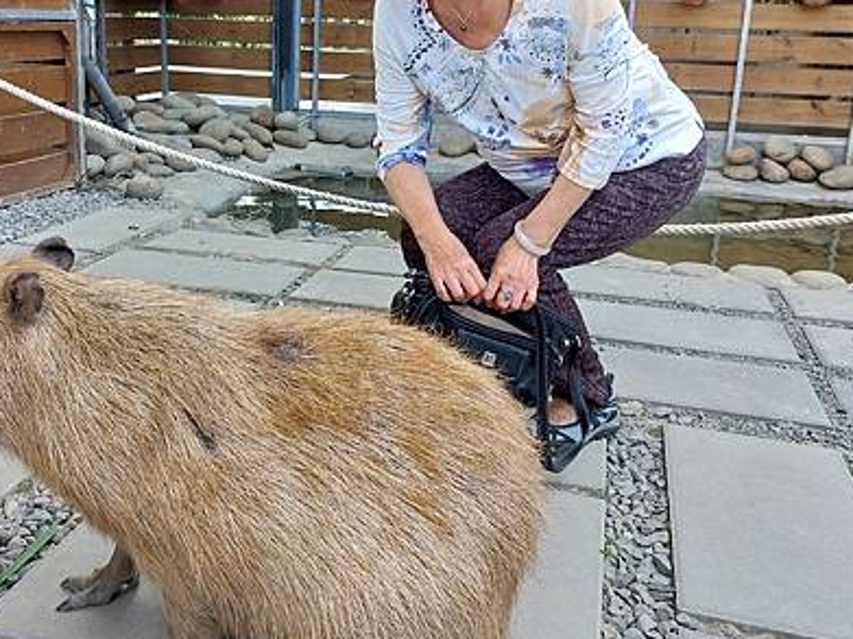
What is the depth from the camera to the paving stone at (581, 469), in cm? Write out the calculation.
Edges: (544, 474), (607, 474)
Real span across the line of sight ≈ 16.2 cm
Apparent span = 607 - 544 = 63 px
Focal length ≈ 910 px
Depth = focal length × real span / apparent span = 910 × 16.2 / 63 = 234.0 cm
